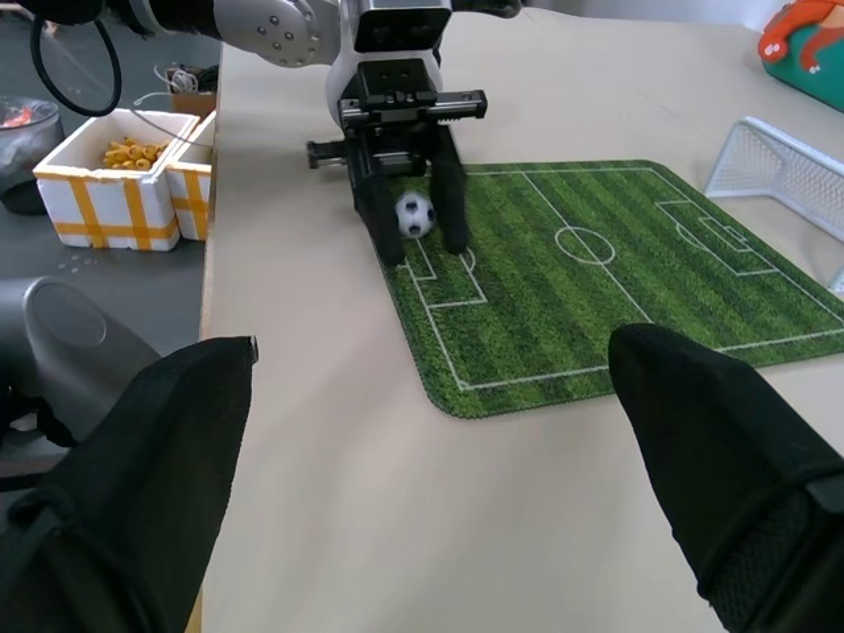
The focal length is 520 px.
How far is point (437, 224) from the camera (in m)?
0.286
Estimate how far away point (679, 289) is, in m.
0.263
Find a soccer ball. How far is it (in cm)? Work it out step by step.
Location: (414, 211)
Edge pixels: (415, 191), (415, 238)
Apparent span = 238 - 191 = 47 px
Physical span ~ 2.4 cm
Depth = focal length * physical span / apparent span = 520 * 2.4 / 47 = 26.6 cm
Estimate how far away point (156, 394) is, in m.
0.071
